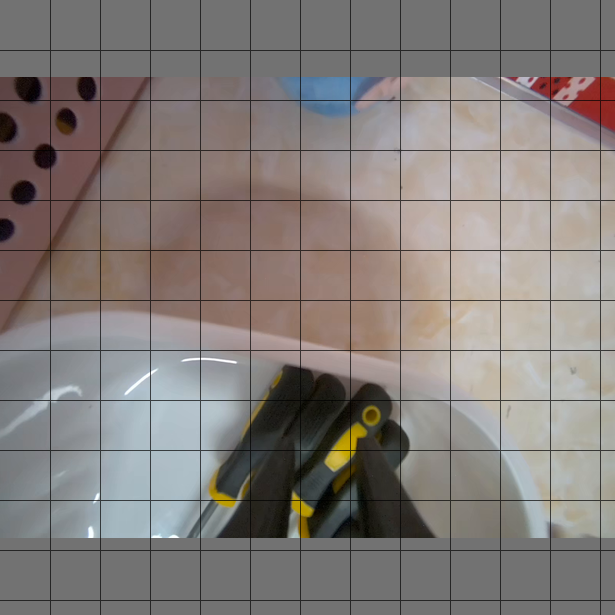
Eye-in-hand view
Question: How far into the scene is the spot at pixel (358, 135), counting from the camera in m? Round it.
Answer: 0.14 m

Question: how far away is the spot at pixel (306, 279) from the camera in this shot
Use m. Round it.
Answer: 0.13 m

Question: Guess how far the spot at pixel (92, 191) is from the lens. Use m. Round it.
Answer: 0.13 m

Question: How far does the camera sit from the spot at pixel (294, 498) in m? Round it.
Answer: 0.11 m

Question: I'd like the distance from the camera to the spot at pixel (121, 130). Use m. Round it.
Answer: 0.13 m

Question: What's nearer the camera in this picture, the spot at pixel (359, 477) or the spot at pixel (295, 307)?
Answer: The spot at pixel (359, 477)

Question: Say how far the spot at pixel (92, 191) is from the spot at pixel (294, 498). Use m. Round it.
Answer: 0.16 m

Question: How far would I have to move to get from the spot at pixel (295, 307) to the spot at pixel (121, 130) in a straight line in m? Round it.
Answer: 0.11 m

